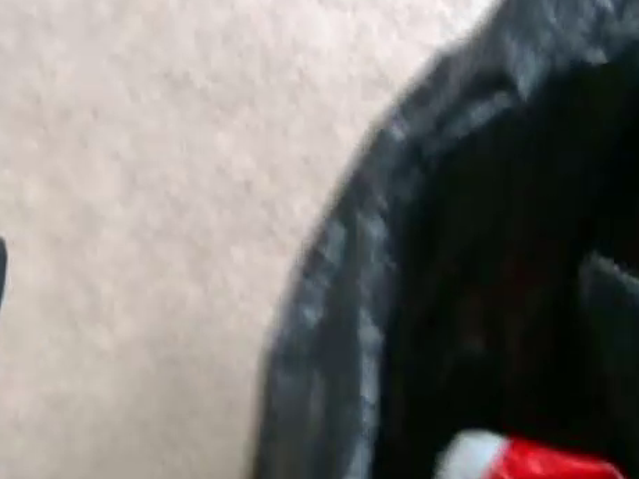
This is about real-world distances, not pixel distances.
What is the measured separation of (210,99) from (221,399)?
160mm

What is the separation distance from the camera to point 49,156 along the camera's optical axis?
404 millimetres

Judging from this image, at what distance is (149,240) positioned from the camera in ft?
1.328

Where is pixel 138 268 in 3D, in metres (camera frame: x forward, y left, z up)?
(0.395, 0.108, -0.013)

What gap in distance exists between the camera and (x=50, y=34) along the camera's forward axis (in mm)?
438

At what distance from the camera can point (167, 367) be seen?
1.245 feet

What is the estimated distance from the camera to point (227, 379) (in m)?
0.389

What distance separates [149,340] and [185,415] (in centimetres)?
3.9

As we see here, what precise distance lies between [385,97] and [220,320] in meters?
0.187

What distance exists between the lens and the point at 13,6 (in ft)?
1.433

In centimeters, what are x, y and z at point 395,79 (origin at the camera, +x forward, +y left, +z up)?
(51.7, -5.4, 8.7)

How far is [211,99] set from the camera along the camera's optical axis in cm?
45.8

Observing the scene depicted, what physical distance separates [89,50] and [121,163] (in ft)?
0.231

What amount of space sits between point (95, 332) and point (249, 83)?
0.575 feet

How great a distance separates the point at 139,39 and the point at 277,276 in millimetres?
159

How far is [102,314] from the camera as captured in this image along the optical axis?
0.378 metres

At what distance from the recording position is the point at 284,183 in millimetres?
451

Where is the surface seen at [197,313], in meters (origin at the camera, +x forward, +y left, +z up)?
(0.397, 0.072, -0.033)
